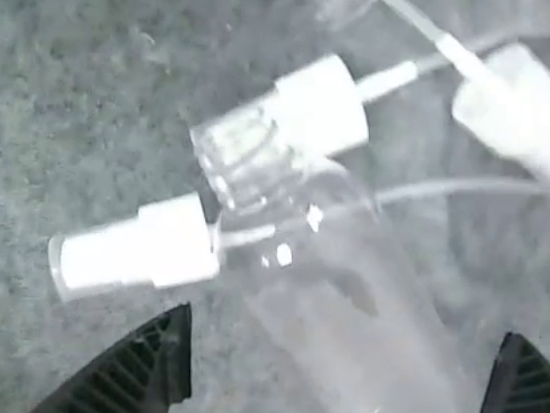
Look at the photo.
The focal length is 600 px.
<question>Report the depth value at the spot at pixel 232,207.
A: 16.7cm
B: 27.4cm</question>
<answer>A</answer>
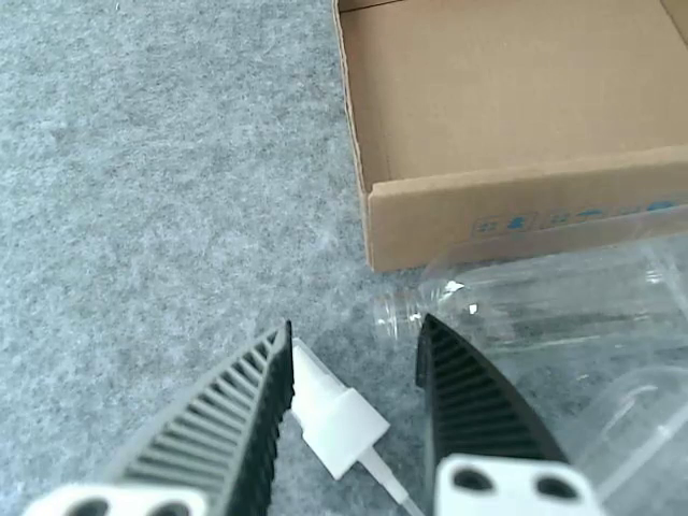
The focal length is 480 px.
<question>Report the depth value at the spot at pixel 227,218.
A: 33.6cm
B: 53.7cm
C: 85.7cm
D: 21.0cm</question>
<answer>D</answer>
